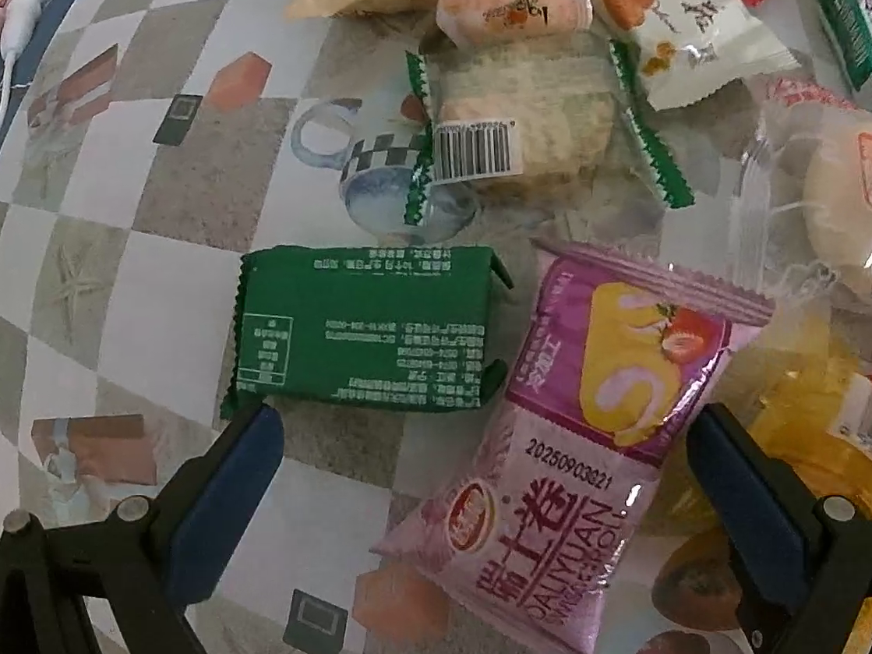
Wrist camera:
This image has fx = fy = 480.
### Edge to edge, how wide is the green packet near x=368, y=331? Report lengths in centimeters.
4.1 cm

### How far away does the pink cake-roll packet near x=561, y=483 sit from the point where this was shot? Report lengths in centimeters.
9.1 cm

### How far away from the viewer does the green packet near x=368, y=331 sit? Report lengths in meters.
0.117 m

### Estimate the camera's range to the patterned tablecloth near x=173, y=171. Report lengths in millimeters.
164 mm

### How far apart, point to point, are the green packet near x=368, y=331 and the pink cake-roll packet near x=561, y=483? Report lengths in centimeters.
5.9 cm

